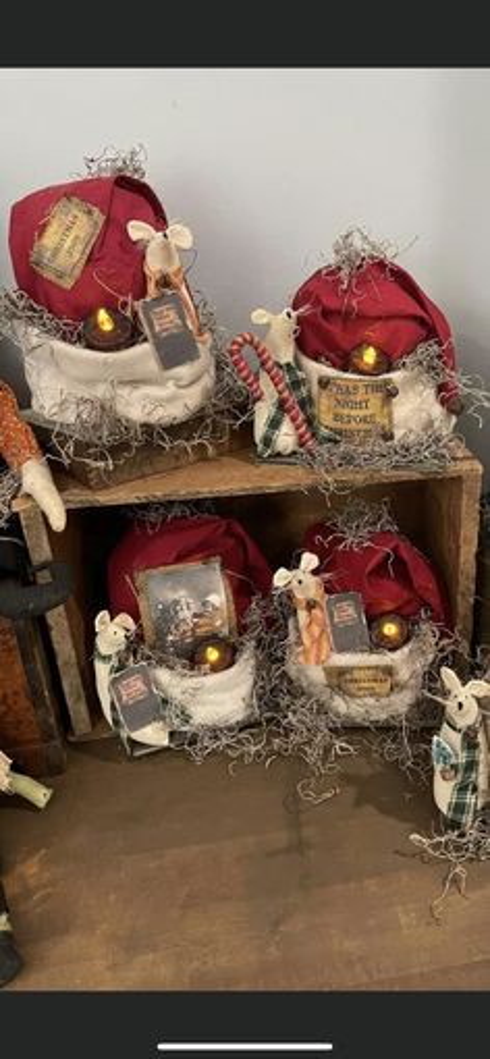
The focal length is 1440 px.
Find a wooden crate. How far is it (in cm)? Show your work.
Pixel: (262, 520)
Edge pixels: (38, 561), (478, 491)
Span in pixels = √((478 - 38)² + (561 - 491)²) = 446 px
Real span ≈ 46.2 cm
Depth = focal length × real span / span in pixels = 1440 × 46.2 / 446 = 149.2 cm
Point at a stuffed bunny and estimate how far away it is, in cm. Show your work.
Pixel: (275, 385)
Edge pixels: (262, 310), (285, 455)
Span in pixels = √((285 - 262)² + (455 - 310)²) = 147 px
Real span ≈ 14.0 cm
Depth = focal length × real span / span in pixels = 1440 × 14.0 / 147 = 137.1 cm
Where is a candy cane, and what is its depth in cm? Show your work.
Pixel: (275, 381)
Edge pixels: (237, 335), (314, 447)
Span in pixels = √((314 - 237)² + (447 - 335)²) = 136 px
Real span ≈ 12.9 cm
Depth = focal length × real span / span in pixels = 1440 × 12.9 / 136 = 136.6 cm
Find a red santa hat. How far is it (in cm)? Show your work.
Pixel: (370, 316)
Edge pixels: (295, 297), (451, 339)
Span in pixels = √((451 - 295)² + (339 - 297)²) = 162 px
Real span ≈ 15.1 cm
Depth = focal length × real span / span in pixels = 1440 × 15.1 / 162 = 134.2 cm
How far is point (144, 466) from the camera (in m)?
1.394
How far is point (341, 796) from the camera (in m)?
1.407
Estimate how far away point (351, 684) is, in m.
1.439
